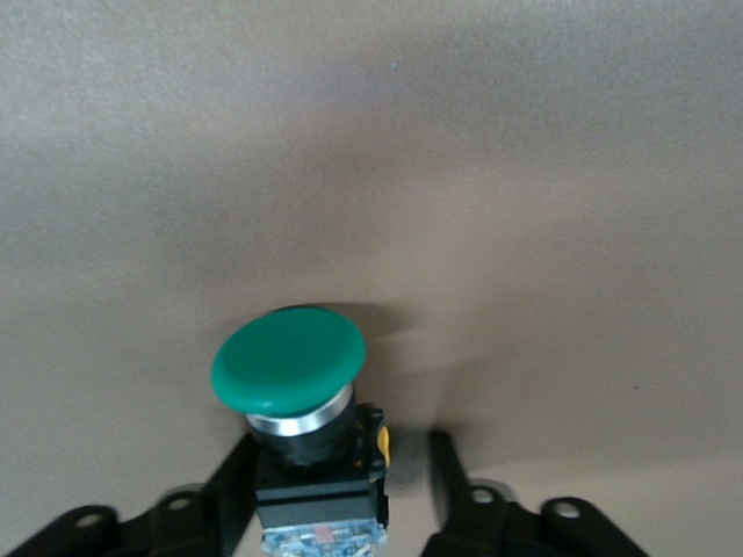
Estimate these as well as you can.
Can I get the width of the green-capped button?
3.8cm.
